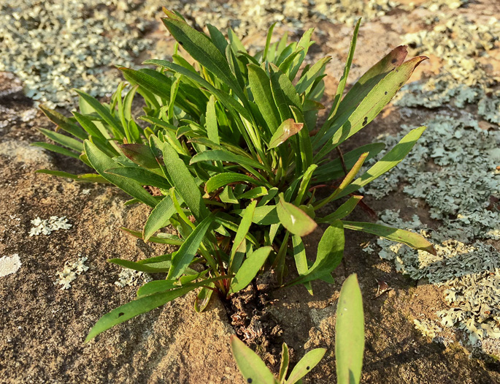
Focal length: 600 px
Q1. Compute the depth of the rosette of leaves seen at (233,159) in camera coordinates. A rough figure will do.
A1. 28 centimeters.

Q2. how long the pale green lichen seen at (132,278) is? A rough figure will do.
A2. 2 centimeters.

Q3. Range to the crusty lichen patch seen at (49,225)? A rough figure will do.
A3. 32 centimeters.

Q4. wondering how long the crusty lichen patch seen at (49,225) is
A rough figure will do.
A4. 2 centimeters.

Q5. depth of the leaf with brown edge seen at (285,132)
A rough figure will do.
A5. 27 centimeters.

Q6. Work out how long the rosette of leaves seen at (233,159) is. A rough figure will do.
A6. 19 centimeters.

